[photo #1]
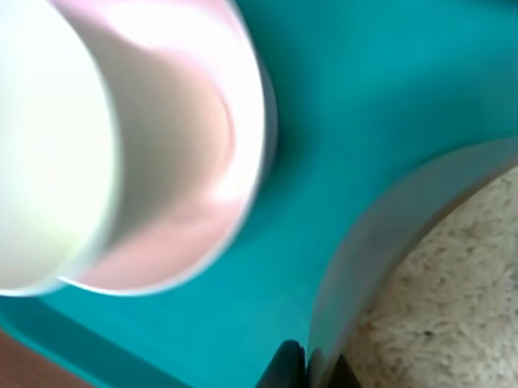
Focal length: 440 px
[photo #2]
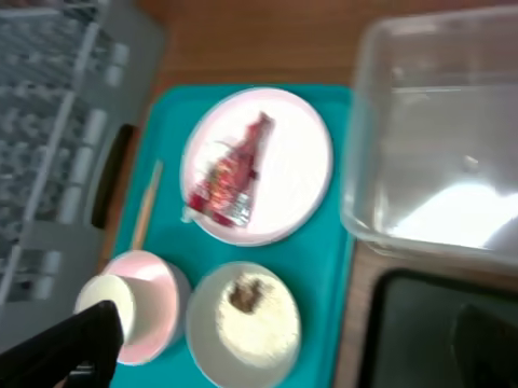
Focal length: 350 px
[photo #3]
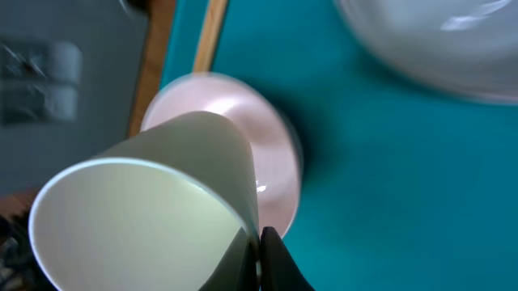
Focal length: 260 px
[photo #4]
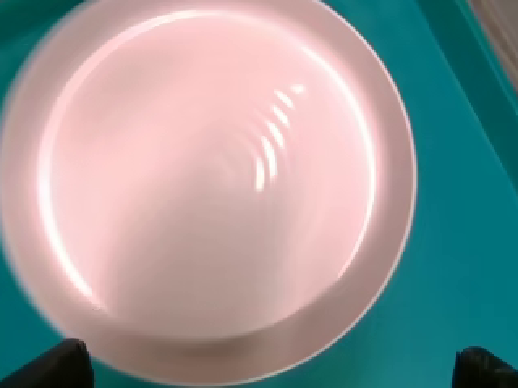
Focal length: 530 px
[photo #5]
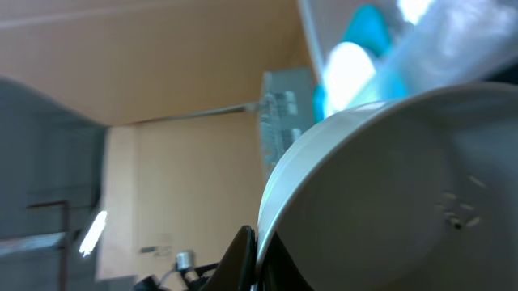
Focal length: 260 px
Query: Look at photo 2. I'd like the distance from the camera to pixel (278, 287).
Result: about 0.363 m
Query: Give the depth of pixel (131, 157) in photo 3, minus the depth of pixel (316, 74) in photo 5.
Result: -0.544 m
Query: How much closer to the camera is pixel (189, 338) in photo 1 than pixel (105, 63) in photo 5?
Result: 0.450 m
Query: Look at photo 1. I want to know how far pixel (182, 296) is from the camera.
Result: about 0.205 m
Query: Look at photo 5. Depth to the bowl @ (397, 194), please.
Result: about 0.132 m
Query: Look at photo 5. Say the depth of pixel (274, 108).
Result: about 0.639 m
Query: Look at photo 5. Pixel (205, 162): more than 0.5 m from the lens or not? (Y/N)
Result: Y
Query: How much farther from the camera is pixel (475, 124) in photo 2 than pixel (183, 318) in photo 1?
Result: 0.117 m
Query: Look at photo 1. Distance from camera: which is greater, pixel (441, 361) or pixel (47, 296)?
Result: pixel (47, 296)
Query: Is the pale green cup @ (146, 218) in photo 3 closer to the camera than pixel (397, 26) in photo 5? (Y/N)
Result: Y
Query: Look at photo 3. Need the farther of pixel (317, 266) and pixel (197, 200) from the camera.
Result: pixel (317, 266)
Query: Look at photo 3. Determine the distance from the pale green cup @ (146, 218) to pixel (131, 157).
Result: about 0.060 m
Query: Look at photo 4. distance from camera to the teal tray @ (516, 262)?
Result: about 0.257 m
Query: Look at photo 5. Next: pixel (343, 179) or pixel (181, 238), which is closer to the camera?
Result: pixel (343, 179)
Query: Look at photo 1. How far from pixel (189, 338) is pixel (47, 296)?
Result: about 0.079 m
